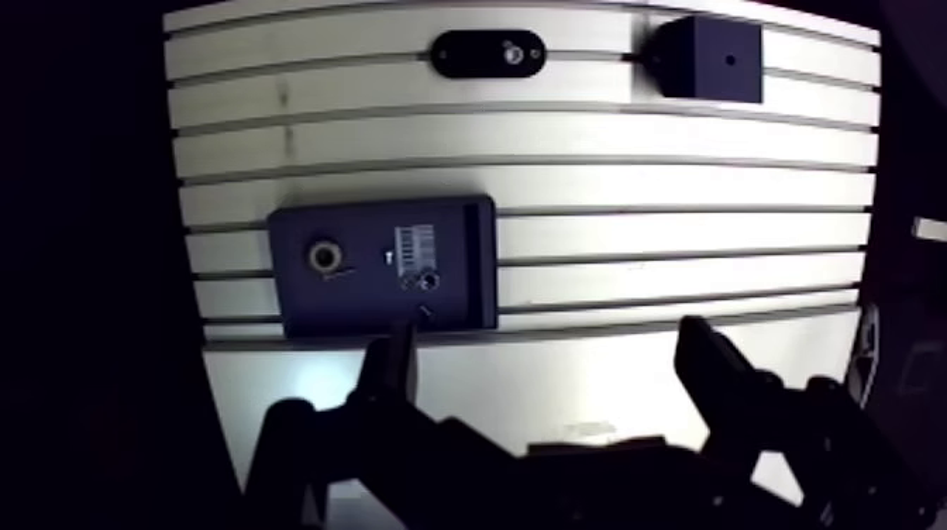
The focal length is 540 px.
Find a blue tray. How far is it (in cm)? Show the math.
Pixel: (488, 268)
Edges: (272, 273), (497, 261)
Span in the image = sqrt((497 - 272)**2 + (273 - 261)**2) = 225 px
Real span ~ 21.2 cm
Distance = focal length * real span / span in the image = 540 * 21.2 / 225 = 50.9 cm
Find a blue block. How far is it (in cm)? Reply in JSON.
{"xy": [696, 79], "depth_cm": 40.9}
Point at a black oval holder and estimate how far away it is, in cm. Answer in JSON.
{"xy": [465, 52], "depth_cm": 45.4}
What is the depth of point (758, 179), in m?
0.510
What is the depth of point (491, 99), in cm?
48.0
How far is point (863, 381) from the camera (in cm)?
57.2
